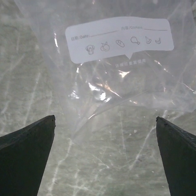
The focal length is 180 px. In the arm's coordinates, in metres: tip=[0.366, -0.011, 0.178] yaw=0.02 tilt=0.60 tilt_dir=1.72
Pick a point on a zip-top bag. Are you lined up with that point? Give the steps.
Zip-top bag: at (131, 78)
Spot straight below the gripper: (118, 82)
Offset right in the image ≈ 0.022 m
Offset up in the image ≈ 0.008 m
Image right, in the arm's axes = (cos(yaw), sin(yaw)) = (cos(0.02), sin(0.02)) = (1.000, 0.020)
Image up, in the arm's axes = (-sin(yaw), cos(yaw)) = (-0.020, 1.000)
Move = offset right * image right + offset up * image up = 0.022 * (1.000, 0.020) + 0.008 * (-0.020, 1.000) = (0.022, 0.008) m
Target = tip + move = (0.366, -0.011) + (0.022, 0.008) = (0.388, -0.003) m
Length of the move = sqrt(0.022^2 + 0.008^2) = 0.023 m
Lined up (within 0.02 m)? 0.023 >= 0.02, so no
